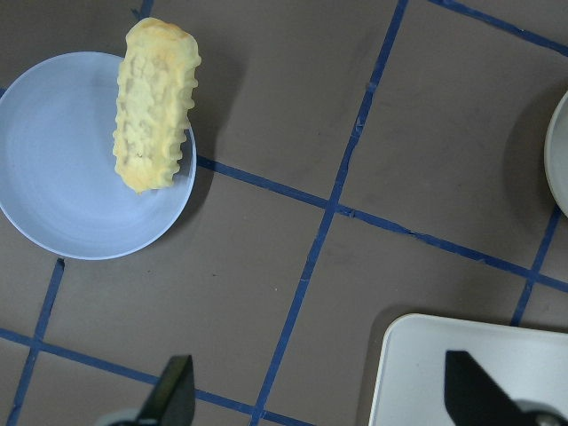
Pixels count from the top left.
How far forward of the tool tip is the plate at (x=62, y=177), along the tool axis, in cm? Leave out the unit. Answer: 27
What's the left-right, up-down, front-back correction to get the jaws on the bread at (x=155, y=106), in cm? Leave out the unit. Positive means left and up and forward. Answer: 12, 13, 21
lateral offset of the plate at (x=62, y=177) from the gripper fingers, in cm? Leave out the unit. Use signs: + is left. Answer: 24
